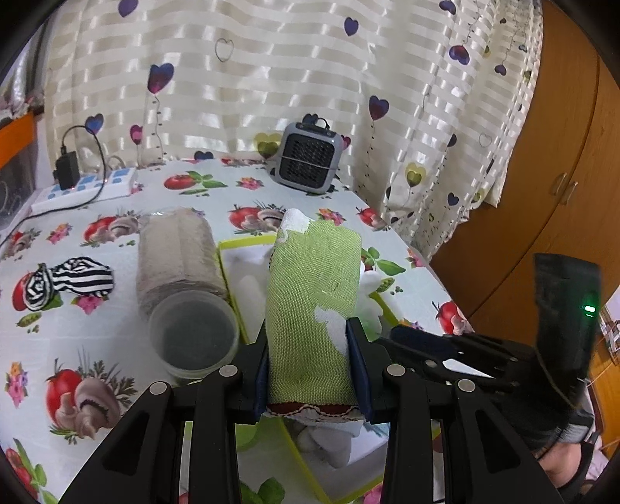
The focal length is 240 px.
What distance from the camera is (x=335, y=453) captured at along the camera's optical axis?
5.04 inches

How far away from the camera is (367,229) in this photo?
43.0 cm

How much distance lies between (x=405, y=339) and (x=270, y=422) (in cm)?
13.1

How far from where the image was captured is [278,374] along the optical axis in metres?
0.085

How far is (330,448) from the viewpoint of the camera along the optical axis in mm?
127

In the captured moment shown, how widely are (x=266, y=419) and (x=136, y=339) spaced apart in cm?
14.4

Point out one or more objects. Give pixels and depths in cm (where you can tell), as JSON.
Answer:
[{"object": "yellow-rimmed box", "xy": [240, 243], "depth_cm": 27.3}, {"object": "clear jar", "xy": [193, 336]}, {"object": "power strip", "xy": [85, 186]}, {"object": "small grey heater", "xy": [310, 159], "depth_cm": 42.4}, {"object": "striped black-and-white cloth", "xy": [66, 279]}, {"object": "rolled green woven towel", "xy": [313, 306], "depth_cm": 10.1}]

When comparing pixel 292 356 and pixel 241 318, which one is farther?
pixel 241 318

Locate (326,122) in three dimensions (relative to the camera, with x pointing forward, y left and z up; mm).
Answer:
(519, -42, 349)

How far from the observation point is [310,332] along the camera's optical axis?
0.095m

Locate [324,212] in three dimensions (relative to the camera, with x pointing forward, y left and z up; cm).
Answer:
(43.3, -2.7, 9.3)

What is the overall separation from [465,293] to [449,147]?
1.986 feet

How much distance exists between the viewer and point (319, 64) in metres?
0.393

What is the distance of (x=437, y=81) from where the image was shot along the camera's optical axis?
422mm

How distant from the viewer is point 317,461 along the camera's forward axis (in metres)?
0.145

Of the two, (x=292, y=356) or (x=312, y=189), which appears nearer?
(x=292, y=356)

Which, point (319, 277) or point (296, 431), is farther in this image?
point (296, 431)

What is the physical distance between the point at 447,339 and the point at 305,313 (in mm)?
136
